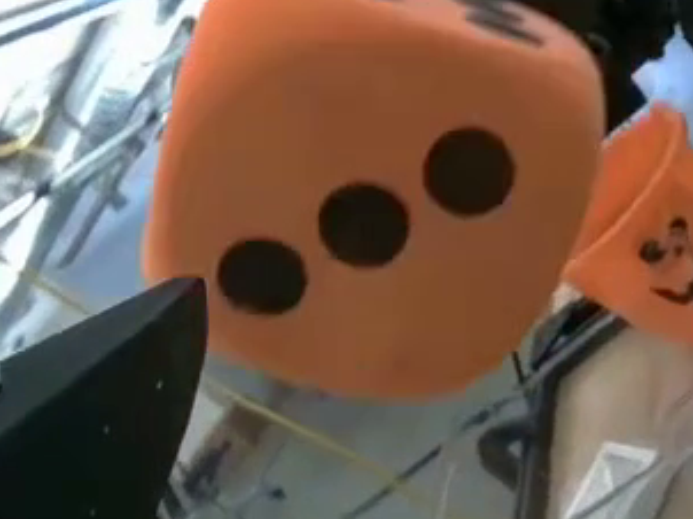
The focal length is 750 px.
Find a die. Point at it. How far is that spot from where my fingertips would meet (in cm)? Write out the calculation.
Where the fingertips would meet: pixel (467, 296), depth ≈ 11.0 cm
Die: pixel (372, 171), depth ≈ 13.3 cm
Forward = object depth − fingertip depth = 13.3 − 11.0 = 2.3 cm
Right of the fingertips ≈ -1.5 cm
Down from the fingertips ≈ -1.8 cm
Straight-line distance = √(forward² + right² + down²) = √(2.3² + (-1.5)² + (-1.8)²) = 3.3 cm
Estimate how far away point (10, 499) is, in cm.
6.3
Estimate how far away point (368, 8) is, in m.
0.125
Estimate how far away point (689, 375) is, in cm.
55.8
